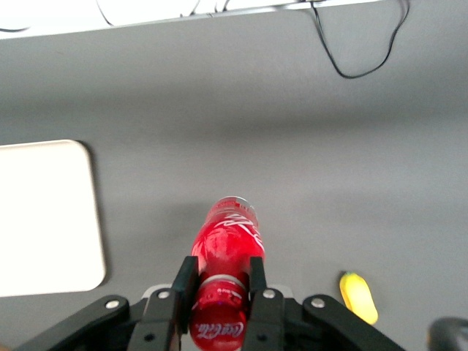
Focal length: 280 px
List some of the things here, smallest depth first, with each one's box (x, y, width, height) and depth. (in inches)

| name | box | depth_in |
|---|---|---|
| yellow plastic object | [339, 272, 39, 53] | 17.6 |
| white rectangular tray | [0, 140, 105, 157] | 19.5 |

